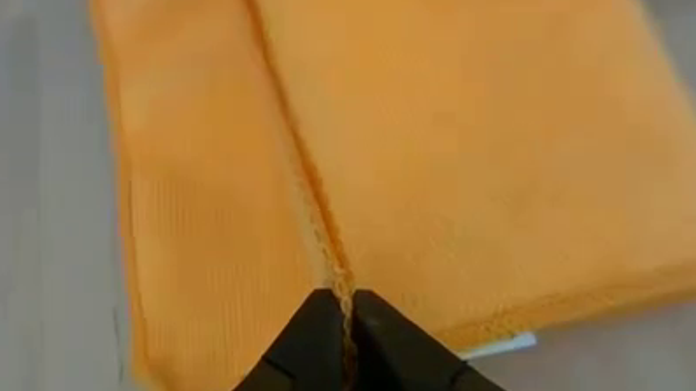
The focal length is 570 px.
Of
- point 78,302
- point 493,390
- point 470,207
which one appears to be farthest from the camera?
point 78,302

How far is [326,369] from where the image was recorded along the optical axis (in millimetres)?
71

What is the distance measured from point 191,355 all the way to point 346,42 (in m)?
0.108

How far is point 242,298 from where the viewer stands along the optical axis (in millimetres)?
168

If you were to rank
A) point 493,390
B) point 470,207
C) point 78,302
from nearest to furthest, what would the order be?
point 493,390
point 470,207
point 78,302

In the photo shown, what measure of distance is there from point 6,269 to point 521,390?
0.575 ft

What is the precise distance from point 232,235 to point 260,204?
0.52 inches

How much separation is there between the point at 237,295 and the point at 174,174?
0.155 ft

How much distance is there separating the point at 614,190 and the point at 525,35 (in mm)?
53

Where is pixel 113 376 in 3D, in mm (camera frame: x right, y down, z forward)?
(-76, 58, 174)

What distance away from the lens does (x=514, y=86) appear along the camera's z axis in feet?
0.565

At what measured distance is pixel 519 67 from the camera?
174mm

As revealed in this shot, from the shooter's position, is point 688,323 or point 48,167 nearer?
point 688,323

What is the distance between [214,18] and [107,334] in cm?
11.6

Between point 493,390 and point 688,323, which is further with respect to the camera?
point 688,323

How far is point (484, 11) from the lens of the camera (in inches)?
7.15

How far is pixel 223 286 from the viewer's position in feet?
0.557

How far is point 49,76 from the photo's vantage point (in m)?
0.215

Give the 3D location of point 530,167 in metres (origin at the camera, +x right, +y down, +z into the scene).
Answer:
(0.050, -0.008, 0.163)

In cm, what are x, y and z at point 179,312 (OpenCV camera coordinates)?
(-5.2, 3.6, 16.9)

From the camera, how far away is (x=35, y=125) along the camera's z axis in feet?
0.684

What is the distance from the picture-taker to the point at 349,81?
17.9cm
